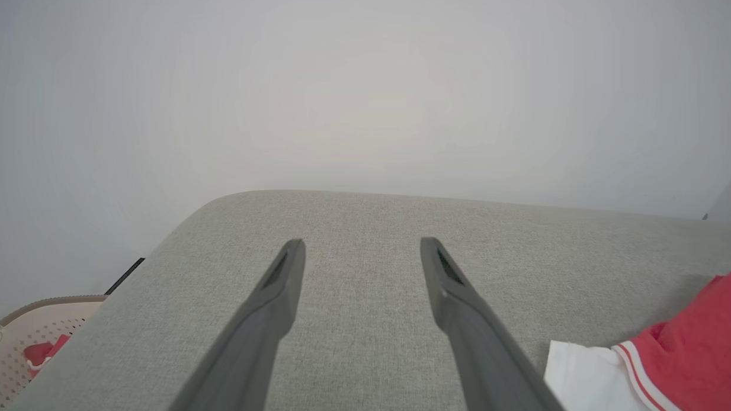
The depth at the surface at column 67, row 125 is 51.3cm.
The depth at the surface at column 257, row 202 is 40.9cm.
The depth at the surface at column 592, row 242 is 28.9cm.
